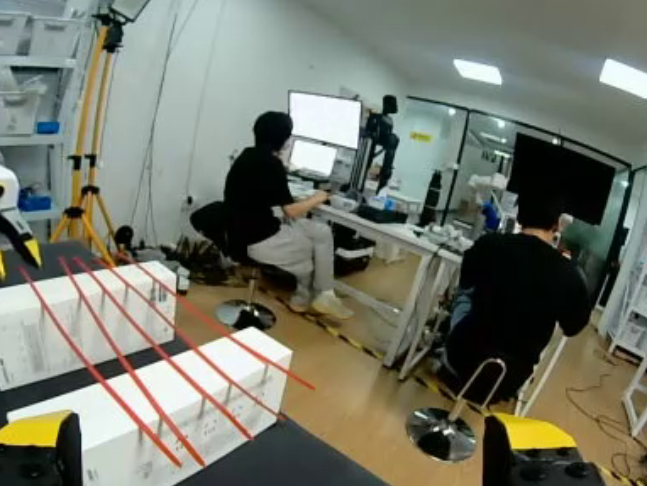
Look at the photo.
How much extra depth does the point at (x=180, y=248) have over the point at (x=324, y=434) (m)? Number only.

1.35

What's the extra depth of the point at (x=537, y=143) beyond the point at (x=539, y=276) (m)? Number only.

0.61

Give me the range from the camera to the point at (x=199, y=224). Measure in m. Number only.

1.81

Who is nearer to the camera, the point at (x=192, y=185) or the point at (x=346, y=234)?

point at (x=192, y=185)

